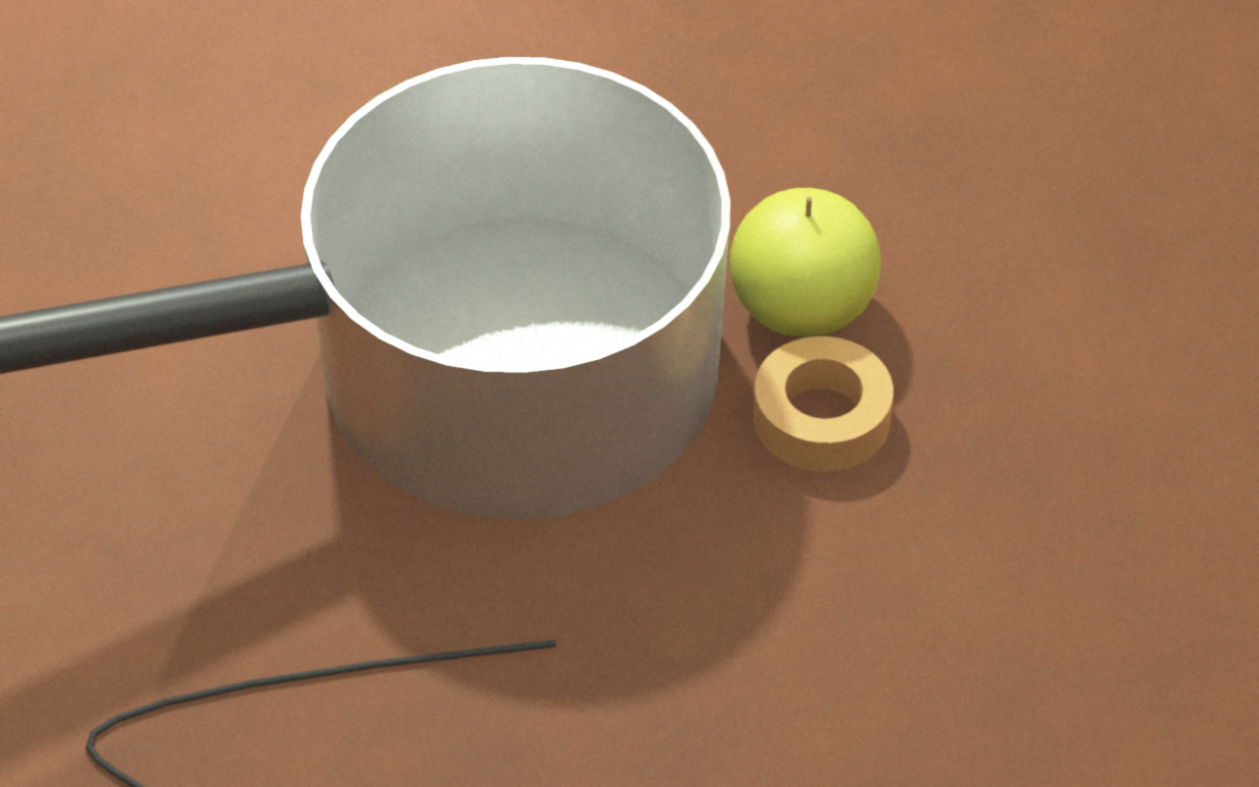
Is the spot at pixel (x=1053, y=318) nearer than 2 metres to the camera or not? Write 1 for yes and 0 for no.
1
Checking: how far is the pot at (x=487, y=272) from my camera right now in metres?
1.43 metres
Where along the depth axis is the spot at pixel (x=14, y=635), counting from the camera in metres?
1.31 metres
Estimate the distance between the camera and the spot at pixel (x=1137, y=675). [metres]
1.30 metres
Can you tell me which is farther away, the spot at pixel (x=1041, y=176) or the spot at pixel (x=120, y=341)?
the spot at pixel (x=1041, y=176)
